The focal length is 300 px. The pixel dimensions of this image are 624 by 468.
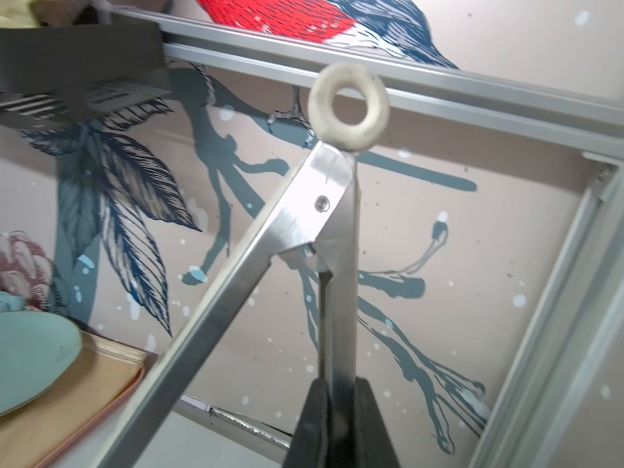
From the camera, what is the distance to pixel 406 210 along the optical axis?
31.3cm

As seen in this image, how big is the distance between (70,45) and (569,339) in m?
0.434

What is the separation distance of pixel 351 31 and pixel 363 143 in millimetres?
250

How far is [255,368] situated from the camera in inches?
17.24

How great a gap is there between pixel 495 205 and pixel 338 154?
25.8cm

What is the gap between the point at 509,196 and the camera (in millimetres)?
268

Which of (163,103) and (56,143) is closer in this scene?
(163,103)

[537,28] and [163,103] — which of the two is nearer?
[537,28]

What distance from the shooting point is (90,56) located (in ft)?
0.761

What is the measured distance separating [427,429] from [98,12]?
0.545 metres

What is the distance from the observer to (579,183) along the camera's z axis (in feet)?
0.791

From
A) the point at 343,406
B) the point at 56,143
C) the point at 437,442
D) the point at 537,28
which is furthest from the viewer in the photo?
the point at 56,143

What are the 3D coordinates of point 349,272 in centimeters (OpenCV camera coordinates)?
(1.1, 1.0, 8.4)

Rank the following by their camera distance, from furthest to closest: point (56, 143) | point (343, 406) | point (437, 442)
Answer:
point (56, 143) > point (437, 442) > point (343, 406)

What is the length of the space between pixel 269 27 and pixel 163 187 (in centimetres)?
24.1

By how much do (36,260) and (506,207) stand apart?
68.1 centimetres

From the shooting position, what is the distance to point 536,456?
10.35 inches

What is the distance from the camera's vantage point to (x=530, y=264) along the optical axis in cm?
27.9

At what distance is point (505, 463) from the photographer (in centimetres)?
29.1

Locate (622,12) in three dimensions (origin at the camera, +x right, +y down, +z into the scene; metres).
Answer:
(0.229, -0.152, 0.197)

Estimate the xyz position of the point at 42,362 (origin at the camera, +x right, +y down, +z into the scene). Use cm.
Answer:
(-34.6, 15.4, 42.6)

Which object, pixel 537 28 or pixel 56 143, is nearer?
pixel 537 28

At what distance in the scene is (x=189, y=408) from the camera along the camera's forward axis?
0.429 meters
